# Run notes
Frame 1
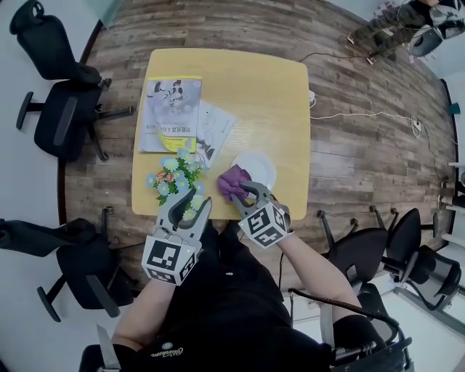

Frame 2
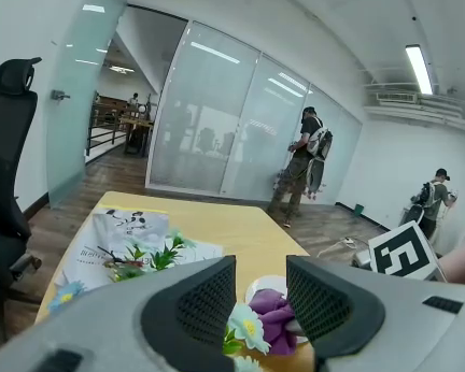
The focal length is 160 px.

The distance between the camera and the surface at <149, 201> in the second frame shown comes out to fifty-four centimetres.
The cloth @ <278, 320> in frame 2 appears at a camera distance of seventeen centimetres.
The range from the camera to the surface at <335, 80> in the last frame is two hundred forty-two centimetres.
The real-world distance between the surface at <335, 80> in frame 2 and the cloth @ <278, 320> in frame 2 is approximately three hundred seventy-one centimetres.
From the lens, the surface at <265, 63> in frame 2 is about two hundred centimetres away.
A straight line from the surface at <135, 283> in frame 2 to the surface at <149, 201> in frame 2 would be fifty-three centimetres long.
